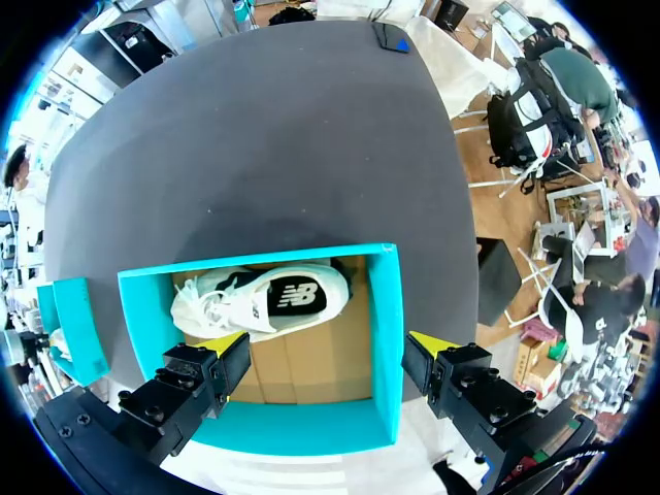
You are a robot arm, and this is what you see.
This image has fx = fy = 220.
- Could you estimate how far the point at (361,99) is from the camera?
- 13.8 in.
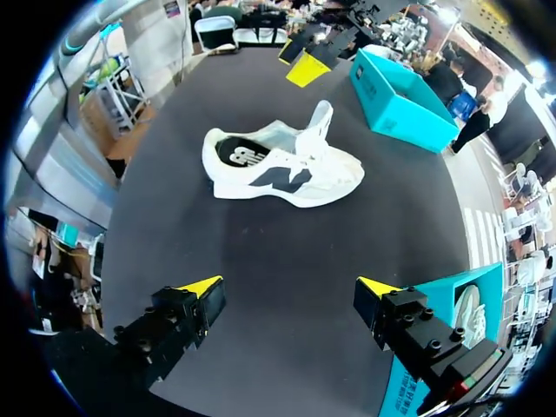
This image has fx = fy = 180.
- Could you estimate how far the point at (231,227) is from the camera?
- 12.1 in.
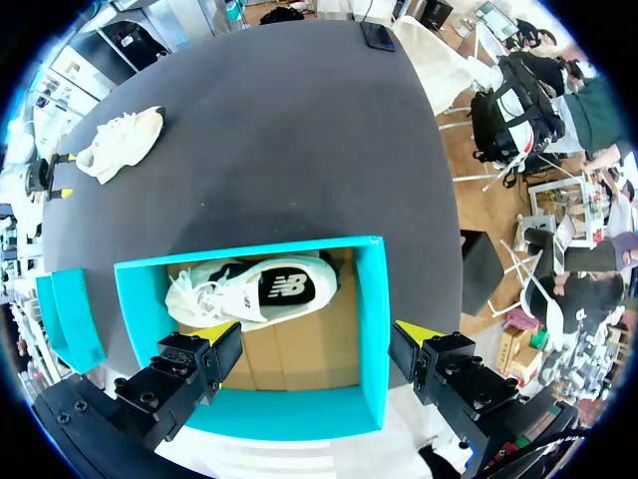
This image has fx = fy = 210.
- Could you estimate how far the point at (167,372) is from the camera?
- 2.0 in.
